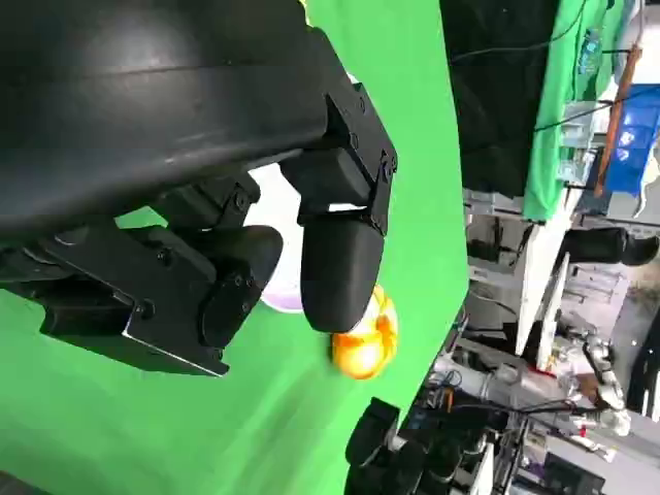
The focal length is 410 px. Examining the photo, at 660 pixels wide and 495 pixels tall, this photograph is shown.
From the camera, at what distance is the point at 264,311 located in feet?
1.100

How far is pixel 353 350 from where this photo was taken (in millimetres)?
410

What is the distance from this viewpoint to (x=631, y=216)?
1156mm

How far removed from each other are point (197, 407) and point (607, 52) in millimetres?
1303

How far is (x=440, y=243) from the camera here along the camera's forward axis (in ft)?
2.128

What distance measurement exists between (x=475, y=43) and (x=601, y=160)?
41.2 cm

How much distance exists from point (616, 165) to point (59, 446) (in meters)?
1.098

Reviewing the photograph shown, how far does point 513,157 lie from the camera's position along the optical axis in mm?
933

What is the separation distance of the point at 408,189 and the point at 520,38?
1.562ft

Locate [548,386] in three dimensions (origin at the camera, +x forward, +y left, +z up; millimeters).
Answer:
(2465, -1300, -843)

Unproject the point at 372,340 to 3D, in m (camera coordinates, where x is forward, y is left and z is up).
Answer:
(0.418, -0.038, -0.095)

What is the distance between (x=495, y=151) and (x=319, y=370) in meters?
0.744

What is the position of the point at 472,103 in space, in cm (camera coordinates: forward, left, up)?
(89.4, -30.3, 32.3)

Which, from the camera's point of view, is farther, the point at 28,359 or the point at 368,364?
the point at 368,364

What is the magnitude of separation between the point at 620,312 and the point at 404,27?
3.465 metres

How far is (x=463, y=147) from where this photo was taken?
0.987 metres

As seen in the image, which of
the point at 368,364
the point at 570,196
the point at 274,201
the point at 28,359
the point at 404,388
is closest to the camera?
the point at 28,359

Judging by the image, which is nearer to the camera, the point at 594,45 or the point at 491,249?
the point at 594,45

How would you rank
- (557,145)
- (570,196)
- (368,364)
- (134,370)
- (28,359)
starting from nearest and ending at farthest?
(28,359) < (134,370) < (368,364) < (557,145) < (570,196)

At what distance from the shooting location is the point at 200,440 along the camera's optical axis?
304 millimetres

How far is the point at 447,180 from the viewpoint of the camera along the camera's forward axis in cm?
61.5

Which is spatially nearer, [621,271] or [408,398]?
[408,398]

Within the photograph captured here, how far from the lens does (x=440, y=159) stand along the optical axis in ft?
1.898
